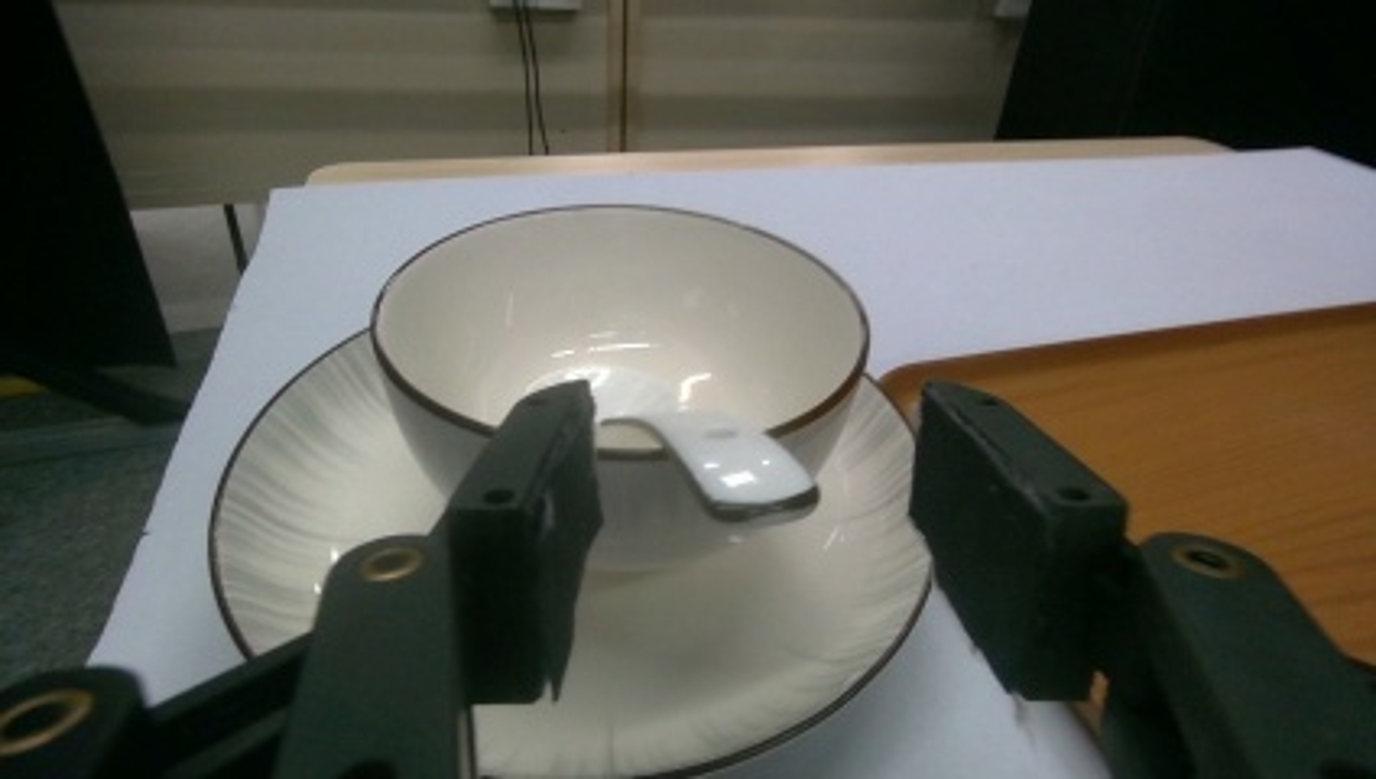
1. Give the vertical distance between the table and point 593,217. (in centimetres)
7 cm
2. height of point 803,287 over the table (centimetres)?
6 cm
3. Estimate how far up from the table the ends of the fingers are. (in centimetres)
8 cm
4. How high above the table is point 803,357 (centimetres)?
5 cm
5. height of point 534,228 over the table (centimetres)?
7 cm
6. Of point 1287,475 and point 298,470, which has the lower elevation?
Point 1287,475
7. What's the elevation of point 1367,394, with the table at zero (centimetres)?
0 cm
